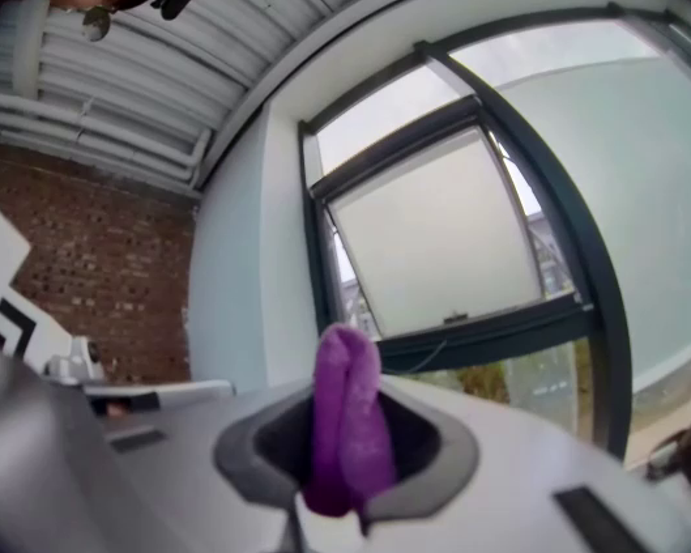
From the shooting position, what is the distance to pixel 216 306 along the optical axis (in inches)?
32.53

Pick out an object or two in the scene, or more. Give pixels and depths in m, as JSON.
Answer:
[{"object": "purple cloth", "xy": [345, 417], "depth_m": 0.077}]

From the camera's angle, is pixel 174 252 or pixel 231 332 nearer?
pixel 231 332

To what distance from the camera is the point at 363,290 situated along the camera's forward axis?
38.78 inches

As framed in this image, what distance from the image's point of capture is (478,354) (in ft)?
1.43

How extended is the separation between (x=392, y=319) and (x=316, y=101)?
1369mm

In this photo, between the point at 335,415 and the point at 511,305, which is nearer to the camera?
the point at 335,415

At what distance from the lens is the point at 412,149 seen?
0.67 metres

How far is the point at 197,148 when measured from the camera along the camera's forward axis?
1128 mm

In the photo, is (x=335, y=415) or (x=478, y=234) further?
(x=478, y=234)

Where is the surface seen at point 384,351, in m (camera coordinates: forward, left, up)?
(0.576, -0.121, -0.229)

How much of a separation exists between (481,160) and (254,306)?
39.34 inches

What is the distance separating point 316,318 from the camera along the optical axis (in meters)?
0.76

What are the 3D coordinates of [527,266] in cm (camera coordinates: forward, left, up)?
(59.8, -69.4, 4.6)

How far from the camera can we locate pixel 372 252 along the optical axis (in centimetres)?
93.3

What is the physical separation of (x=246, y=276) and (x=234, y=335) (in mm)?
231

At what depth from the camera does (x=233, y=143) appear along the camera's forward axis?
121.1cm

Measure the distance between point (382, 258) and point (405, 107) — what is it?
2.516 ft
